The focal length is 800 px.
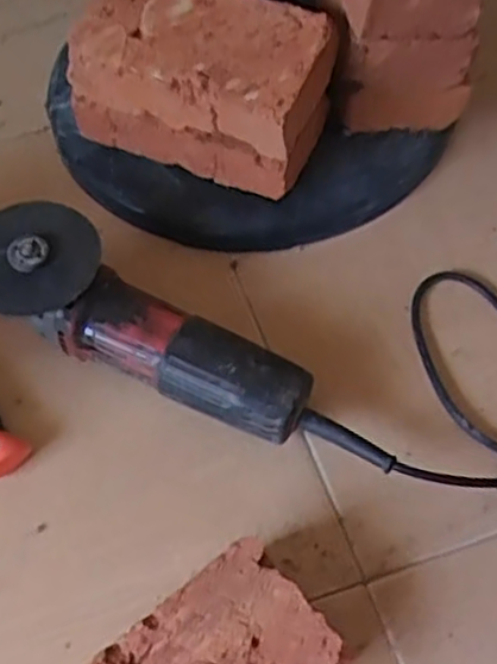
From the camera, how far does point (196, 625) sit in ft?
1.57

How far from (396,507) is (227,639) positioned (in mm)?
160

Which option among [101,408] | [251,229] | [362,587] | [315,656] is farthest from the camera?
[251,229]

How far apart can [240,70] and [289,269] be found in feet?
0.55

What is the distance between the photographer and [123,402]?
1.953ft

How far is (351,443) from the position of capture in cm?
55.7

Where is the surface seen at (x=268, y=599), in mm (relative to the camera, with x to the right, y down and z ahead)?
(12, 162, 485)

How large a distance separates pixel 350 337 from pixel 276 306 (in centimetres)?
6.5

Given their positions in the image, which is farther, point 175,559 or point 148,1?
point 148,1

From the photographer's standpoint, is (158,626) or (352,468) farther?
(352,468)

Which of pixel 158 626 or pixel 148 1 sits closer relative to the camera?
pixel 158 626

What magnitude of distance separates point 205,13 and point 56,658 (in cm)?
46.6

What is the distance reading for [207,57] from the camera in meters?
0.58

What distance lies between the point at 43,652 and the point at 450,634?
0.876 feet

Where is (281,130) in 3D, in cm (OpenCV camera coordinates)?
(2.3, -14.4, 57.4)

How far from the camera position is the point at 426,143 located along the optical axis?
28.41 inches

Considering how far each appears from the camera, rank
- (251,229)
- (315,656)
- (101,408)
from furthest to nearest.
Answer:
(251,229), (101,408), (315,656)

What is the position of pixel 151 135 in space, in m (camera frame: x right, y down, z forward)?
(-0.079, -0.160, 0.650)

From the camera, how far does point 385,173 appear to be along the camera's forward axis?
0.70 meters

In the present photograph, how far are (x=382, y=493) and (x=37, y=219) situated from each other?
1.043 feet

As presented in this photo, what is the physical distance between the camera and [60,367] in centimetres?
60.9

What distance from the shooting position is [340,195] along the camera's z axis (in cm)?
68.7

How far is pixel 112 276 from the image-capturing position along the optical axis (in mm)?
590
